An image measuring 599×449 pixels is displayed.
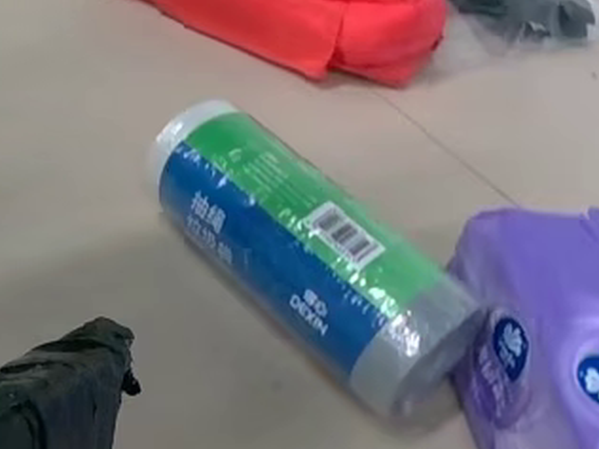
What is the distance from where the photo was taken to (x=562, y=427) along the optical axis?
20.1 centimetres

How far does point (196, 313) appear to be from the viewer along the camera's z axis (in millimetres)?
272

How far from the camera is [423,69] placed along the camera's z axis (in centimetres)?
47.1

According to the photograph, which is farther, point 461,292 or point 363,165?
point 363,165

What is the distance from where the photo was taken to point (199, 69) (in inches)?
16.56

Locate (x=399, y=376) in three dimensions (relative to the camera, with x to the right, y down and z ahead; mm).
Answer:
(31, 47, 227)

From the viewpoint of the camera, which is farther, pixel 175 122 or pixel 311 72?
pixel 311 72

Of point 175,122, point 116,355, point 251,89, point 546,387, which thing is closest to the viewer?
point 116,355

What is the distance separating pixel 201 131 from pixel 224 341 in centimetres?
7.9

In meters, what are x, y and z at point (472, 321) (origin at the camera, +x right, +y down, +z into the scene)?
(0.056, 0.031, 0.239)

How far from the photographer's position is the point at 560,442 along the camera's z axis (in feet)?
0.660

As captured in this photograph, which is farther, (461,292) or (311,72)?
(311,72)

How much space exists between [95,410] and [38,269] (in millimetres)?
205

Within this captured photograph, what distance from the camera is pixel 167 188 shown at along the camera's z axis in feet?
0.935

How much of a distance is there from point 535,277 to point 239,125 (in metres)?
0.123

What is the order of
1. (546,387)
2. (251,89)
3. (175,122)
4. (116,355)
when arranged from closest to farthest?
(116,355) → (546,387) → (175,122) → (251,89)

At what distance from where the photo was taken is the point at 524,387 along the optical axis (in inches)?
8.66

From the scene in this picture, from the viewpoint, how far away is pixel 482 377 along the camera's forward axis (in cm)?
24.2

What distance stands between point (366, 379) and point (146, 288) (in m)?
0.093

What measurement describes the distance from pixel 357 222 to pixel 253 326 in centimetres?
5.5

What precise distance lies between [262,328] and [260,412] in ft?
0.121

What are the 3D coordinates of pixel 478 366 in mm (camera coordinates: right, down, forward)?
(60, 47, 246)

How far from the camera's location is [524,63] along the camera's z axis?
1.664 ft
